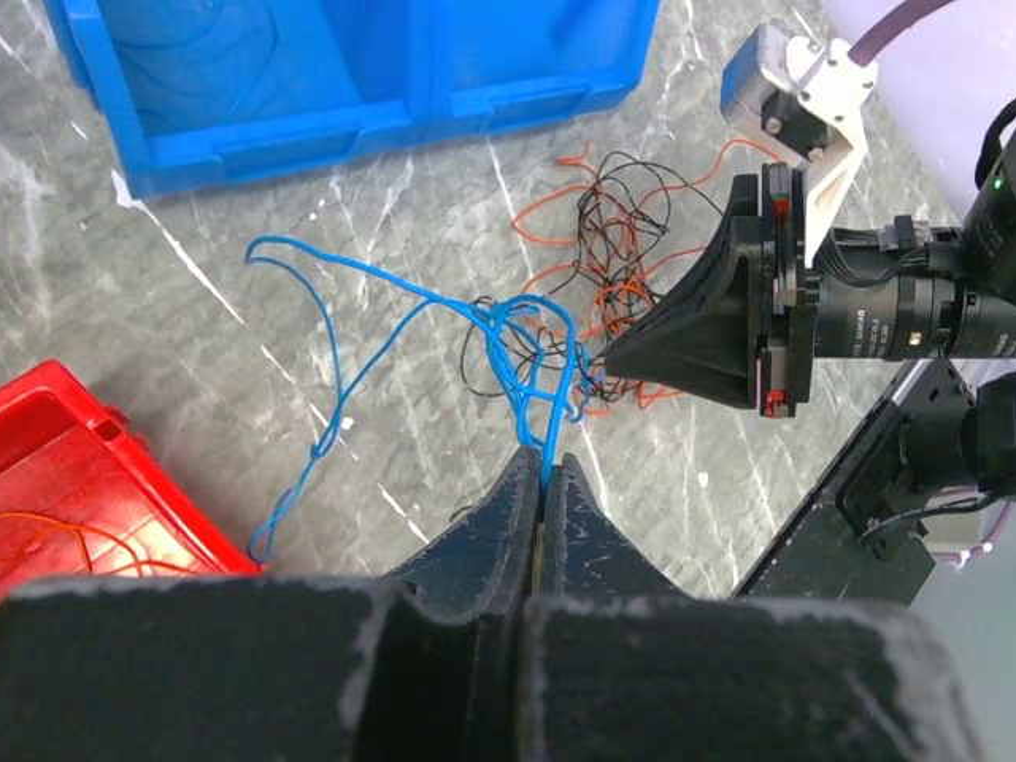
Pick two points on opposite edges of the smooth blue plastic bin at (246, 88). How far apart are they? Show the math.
Real size ≈ 29.7 cm
Edges: (94, 98), (621, 98)
Apparent size = 621 - 94 = 527 px
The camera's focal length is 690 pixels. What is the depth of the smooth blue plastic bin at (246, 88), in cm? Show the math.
Depth = focal length · real size / apparent size = 690 · 29.7 / 527 = 38.9 cm
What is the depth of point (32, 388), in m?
0.257
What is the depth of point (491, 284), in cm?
43.9
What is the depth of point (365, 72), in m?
0.396
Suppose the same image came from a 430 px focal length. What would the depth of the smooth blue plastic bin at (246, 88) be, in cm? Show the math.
Depth = focal length · real size / apparent size = 430 · 29.7 / 527 = 24.2 cm
